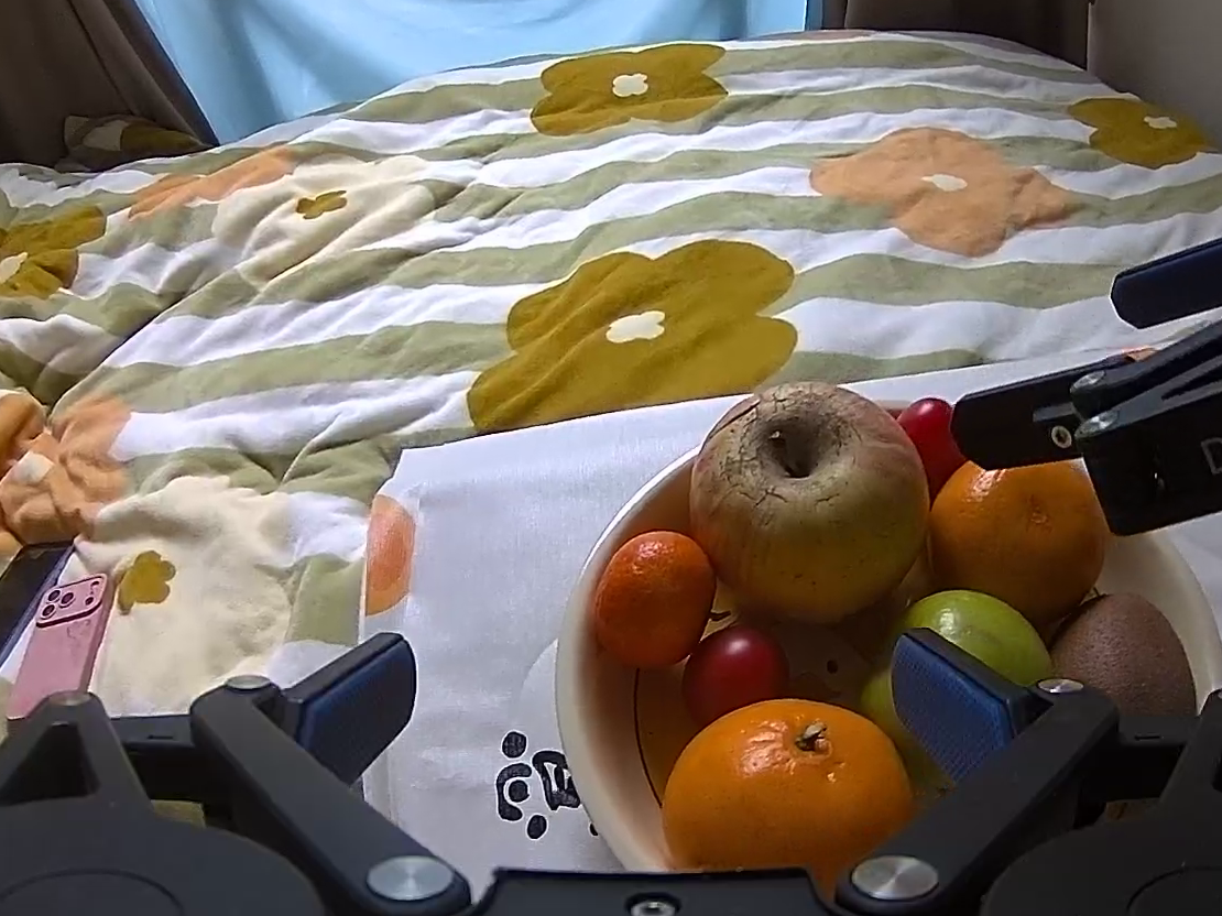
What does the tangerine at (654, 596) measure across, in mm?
32 millimetres
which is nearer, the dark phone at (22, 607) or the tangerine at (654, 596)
the tangerine
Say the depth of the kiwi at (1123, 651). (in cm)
19.8 centimetres
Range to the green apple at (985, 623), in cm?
20.0 centimetres
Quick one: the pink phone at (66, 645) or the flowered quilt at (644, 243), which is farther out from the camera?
the flowered quilt
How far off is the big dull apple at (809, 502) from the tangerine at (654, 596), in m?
0.049 metres
